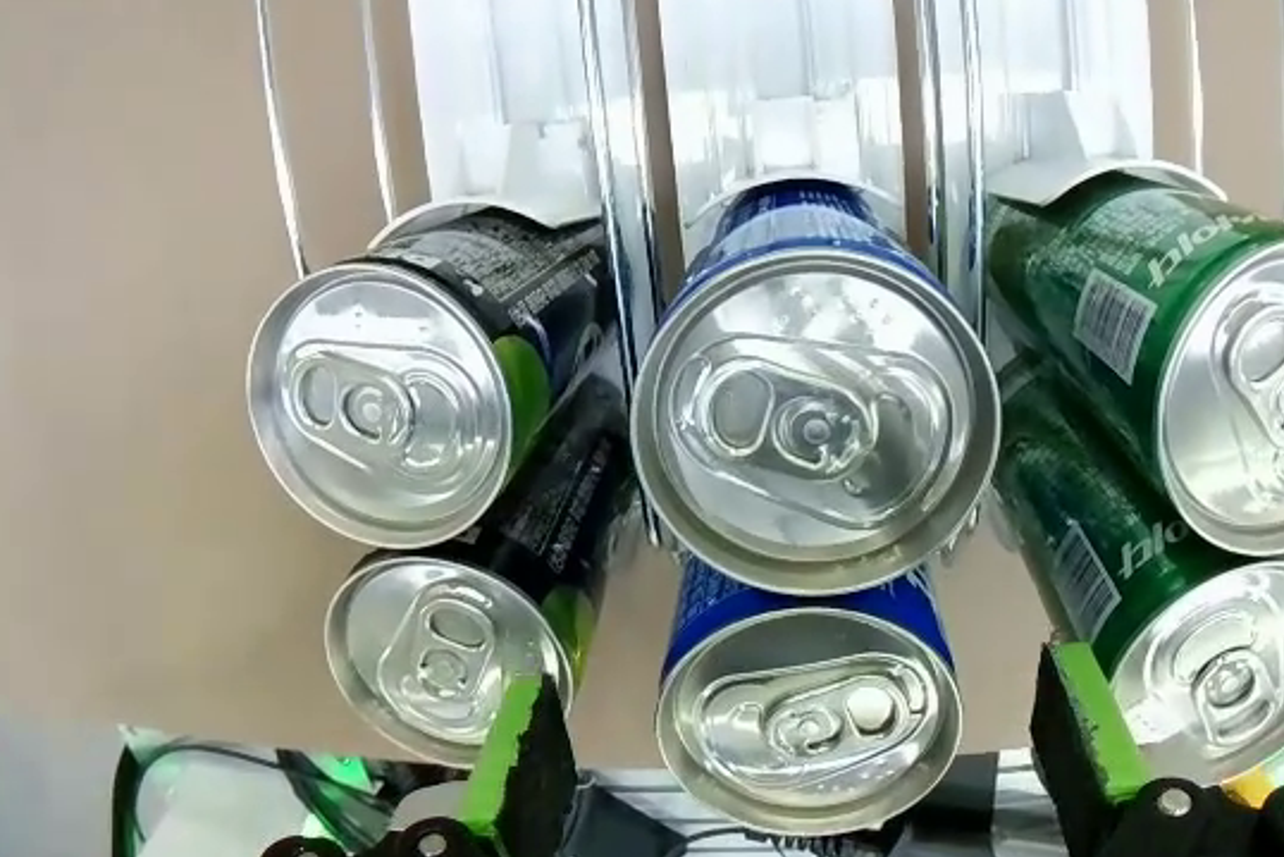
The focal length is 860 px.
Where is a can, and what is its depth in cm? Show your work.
Location: (817, 407)
Edge pixels: (687, 277), (934, 550)
Size in the image = √((934 − 687)² + (550 − 277)²) = 368 px
True size ≈ 5.3 cm
Distance = focal length × true size / size in the image = 860 × 5.3 / 368 = 12.4 cm
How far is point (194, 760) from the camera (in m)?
0.517
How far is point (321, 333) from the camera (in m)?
0.135
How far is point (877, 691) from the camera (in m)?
0.135
